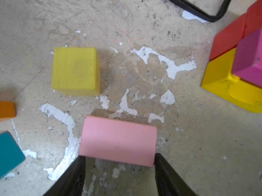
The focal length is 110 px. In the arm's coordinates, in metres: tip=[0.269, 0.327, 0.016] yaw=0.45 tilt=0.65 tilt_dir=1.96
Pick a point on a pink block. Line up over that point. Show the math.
Pink block: at (118, 141)
Where the gripper would land: (118, 160)
Offset right in the picture ≈ -0.001 m
Offset up in the picture ≈ 0.017 m
Picture right, in the arm's axes = (cos(yaw), sin(yaw)) = (cos(0.45), sin(0.45)) = (0.900, 0.435)
Picture up, in the arm's axes = (-sin(yaw), cos(yaw)) = (-0.435, 0.900)
Move = offset right × picture right + offset up × picture up = -0.001 × (0.900, 0.435) + 0.017 × (-0.435, 0.900) = (-0.008, 0.015) m
Goal = tip + move = (0.269, 0.327) + (-0.008, 0.015) = (0.261, 0.342) m
Length of the move = √((-0.008)² + 0.015²) = 0.017 m
Lined up before the move (within 0.02 m)? 0.017 < 0.02, so yes
